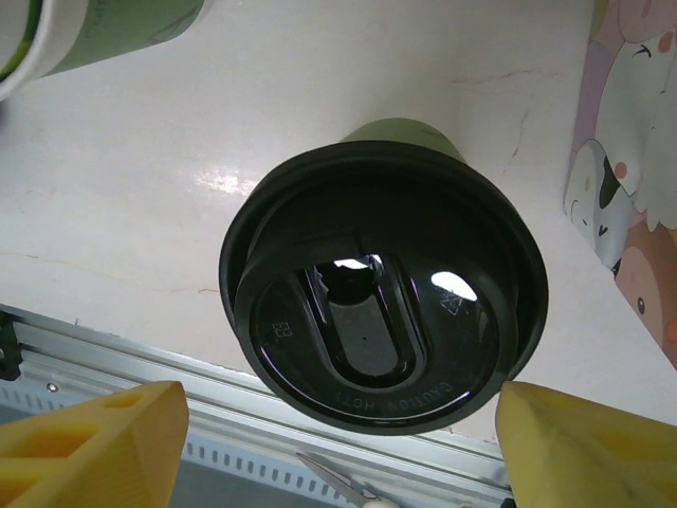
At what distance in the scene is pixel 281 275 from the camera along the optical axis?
97 mm

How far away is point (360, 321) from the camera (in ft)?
0.33

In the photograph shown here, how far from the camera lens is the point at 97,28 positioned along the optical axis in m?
0.12

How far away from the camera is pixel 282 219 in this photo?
0.329 ft

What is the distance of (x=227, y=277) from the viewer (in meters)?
0.12

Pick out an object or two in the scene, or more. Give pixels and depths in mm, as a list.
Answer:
- pig-patterned white bag [633, 158]: 129 mm
- takeout coffee [383, 287]: 94 mm

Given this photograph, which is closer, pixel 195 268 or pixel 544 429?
pixel 544 429

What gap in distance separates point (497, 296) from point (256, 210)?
6.1cm

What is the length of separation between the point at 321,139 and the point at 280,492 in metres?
0.31

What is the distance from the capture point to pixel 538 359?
0.796ft

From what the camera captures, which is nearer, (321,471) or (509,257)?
(509,257)

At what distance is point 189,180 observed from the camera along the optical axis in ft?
0.75

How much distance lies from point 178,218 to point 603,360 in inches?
10.16

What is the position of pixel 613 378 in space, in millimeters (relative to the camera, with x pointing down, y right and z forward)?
(72, 161, 239)

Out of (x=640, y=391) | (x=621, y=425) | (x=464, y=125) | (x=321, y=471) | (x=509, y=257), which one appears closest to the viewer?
(x=621, y=425)

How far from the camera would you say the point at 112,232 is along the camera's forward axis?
10.12 inches

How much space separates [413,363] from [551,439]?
0.125ft

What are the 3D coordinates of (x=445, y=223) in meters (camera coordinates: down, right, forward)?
(-0.007, 0.024, 0.091)
